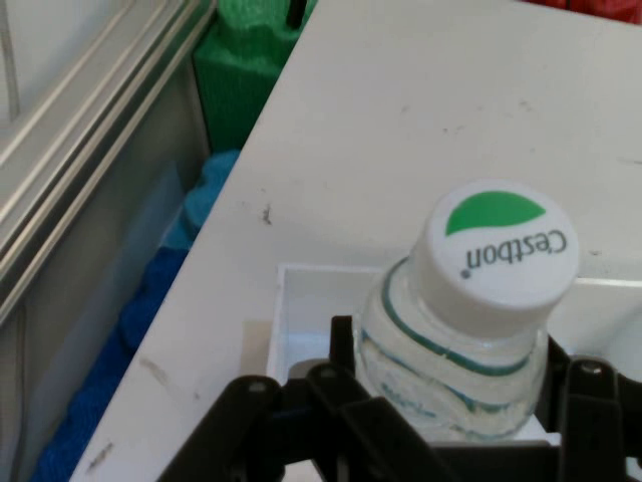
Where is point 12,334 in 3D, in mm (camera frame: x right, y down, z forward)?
(-292, 89, 579)

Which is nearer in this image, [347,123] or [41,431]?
[347,123]

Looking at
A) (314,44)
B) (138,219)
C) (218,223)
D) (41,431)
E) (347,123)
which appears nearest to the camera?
(218,223)

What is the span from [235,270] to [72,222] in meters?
0.182

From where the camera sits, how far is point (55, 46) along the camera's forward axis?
53.4 centimetres

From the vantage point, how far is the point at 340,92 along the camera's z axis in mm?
495

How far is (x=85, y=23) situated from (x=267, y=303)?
0.352 metres

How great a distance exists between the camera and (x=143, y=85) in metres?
0.545

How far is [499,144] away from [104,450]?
341mm

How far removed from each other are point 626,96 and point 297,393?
1.509ft

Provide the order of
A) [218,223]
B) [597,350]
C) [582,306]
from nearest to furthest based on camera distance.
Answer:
[582,306] < [597,350] < [218,223]

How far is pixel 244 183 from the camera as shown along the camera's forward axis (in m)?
0.440

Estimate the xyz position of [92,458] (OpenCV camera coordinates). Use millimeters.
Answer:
(-123, 117, 329)

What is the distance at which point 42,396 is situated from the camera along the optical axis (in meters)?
0.669

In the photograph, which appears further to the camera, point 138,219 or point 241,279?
point 138,219

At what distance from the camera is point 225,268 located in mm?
398

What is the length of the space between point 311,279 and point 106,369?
0.367m

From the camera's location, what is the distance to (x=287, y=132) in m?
0.470

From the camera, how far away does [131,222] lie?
76.1 cm

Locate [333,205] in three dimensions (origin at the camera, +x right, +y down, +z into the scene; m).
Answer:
(0.008, -0.025, 0.430)

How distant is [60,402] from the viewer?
2.326 feet

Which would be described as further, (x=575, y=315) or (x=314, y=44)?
(x=314, y=44)

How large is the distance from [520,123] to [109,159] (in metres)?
0.340
